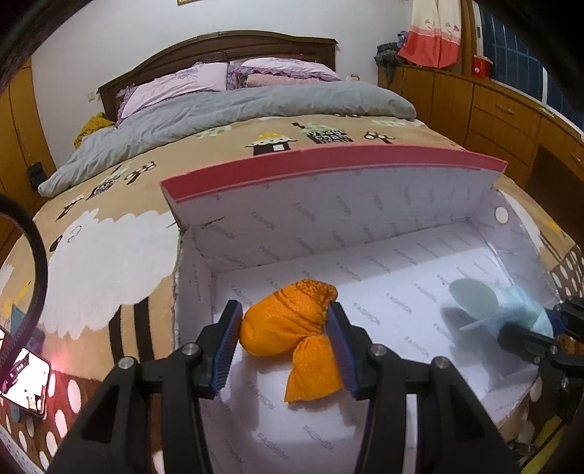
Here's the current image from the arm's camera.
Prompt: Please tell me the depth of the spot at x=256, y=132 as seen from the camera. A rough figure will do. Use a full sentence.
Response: Relative to the camera, the spot at x=256, y=132 sits at a depth of 53cm.

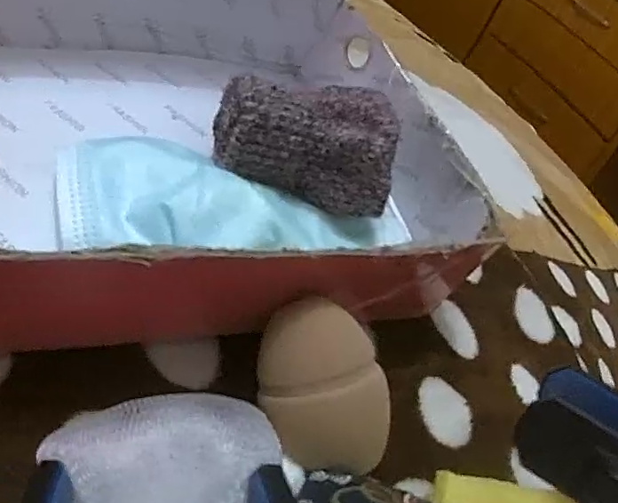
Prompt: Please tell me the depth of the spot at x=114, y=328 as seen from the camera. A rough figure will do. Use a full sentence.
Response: Relative to the camera, the spot at x=114, y=328 sits at a depth of 14cm.

